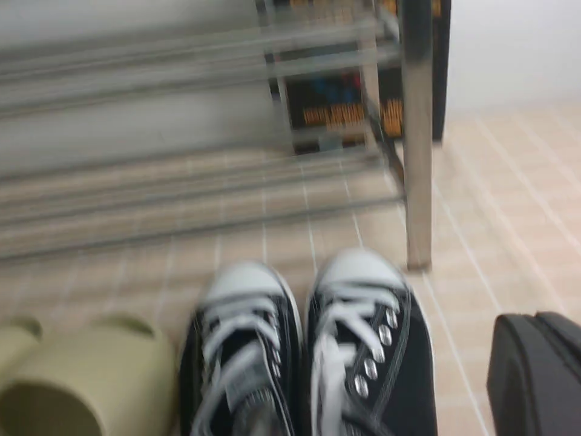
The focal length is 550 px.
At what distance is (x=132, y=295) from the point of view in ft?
1.550

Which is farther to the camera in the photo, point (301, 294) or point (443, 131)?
point (443, 131)

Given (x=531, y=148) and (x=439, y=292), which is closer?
(x=439, y=292)

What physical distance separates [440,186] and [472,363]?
0.199 meters

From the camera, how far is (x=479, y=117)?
600mm

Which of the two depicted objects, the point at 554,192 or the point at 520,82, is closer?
the point at 554,192

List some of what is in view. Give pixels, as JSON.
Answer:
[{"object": "sneakers", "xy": [373, 351]}]

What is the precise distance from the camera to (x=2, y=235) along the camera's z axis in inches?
22.41

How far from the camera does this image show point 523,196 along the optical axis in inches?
19.38

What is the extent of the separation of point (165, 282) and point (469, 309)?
252 millimetres

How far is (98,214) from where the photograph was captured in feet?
1.868

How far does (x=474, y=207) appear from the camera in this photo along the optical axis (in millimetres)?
491

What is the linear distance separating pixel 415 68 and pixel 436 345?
0.197 meters

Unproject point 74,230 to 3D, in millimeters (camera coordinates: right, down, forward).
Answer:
(-214, 13, 556)

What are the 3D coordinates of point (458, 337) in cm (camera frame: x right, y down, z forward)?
(12.0, 8.6, 38.9)

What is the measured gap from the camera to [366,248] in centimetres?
47.0

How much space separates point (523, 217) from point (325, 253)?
0.175 metres

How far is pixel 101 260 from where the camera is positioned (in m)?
0.513
